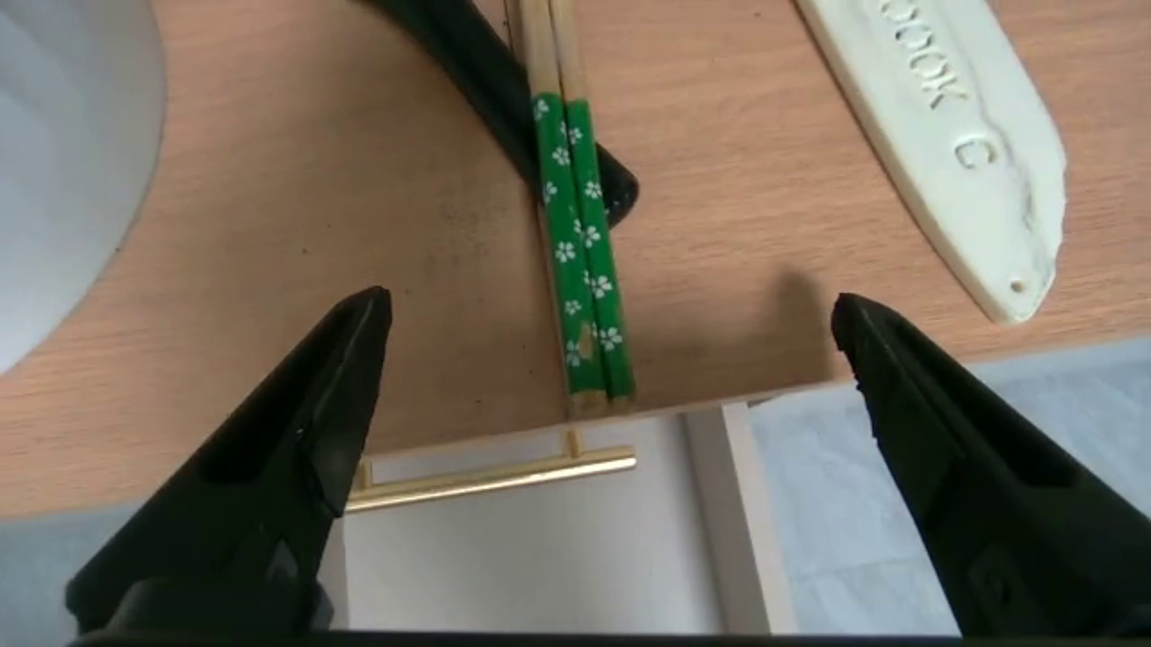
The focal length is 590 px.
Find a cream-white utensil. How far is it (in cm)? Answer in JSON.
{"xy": [952, 146], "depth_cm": 14.7}
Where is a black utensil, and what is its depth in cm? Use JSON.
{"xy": [504, 90], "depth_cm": 14.6}
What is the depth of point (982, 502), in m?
0.081
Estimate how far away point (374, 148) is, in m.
0.154
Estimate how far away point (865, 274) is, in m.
0.144
